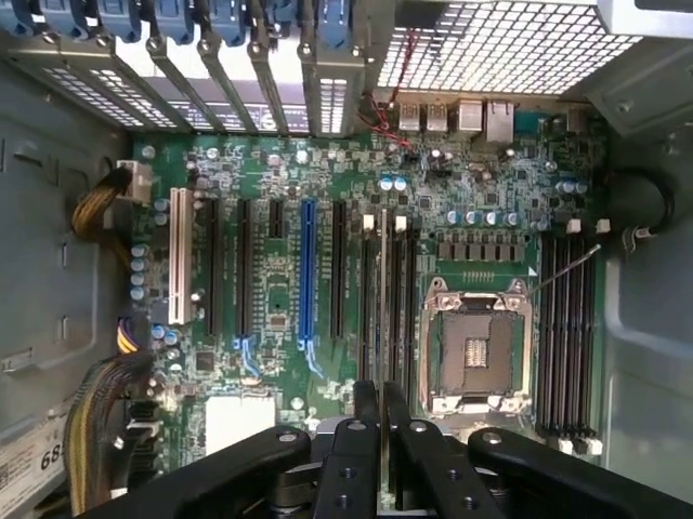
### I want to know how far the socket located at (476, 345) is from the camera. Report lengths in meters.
Approximately 0.290 m

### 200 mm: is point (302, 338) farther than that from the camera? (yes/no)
Yes

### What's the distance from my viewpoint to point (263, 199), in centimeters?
Approximately 28.3 cm

